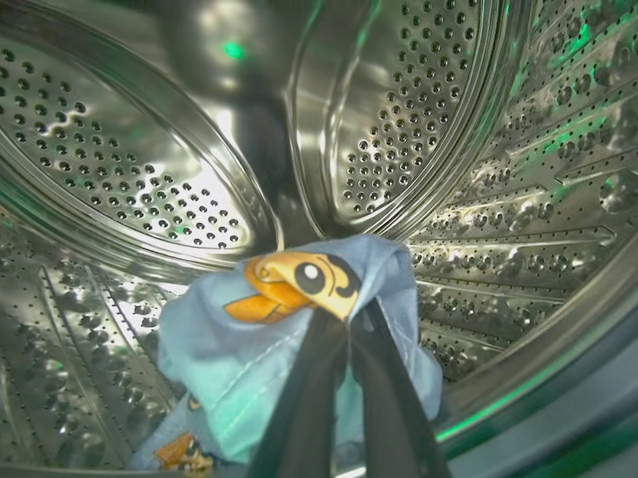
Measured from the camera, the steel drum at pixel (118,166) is 13.9 inches away.
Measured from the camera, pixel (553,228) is 9.1 inches away.
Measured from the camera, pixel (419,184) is 15.0 inches away.
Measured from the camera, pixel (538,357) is 4.7 inches away.
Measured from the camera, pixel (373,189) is 15.2 inches away.
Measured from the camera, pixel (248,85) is 12.1 inches away.
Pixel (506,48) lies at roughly 11.1 inches from the camera.
